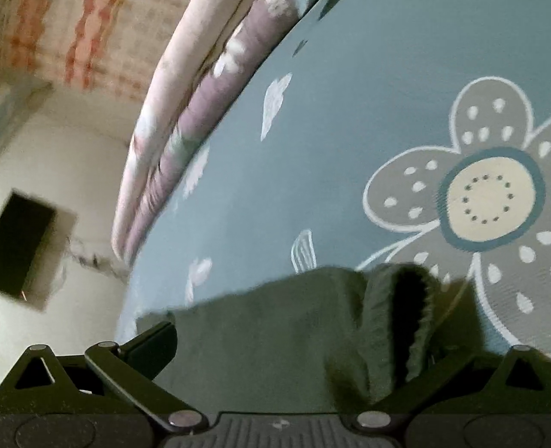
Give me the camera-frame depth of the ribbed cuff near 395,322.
Approximately 0.11 meters.
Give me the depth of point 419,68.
Approximately 0.19 meters.
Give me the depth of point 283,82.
Approximately 0.44 meters.
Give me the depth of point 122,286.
Approximately 2.11 meters.
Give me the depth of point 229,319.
Approximately 0.29 meters.
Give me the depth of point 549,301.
Approximately 0.08 meters.
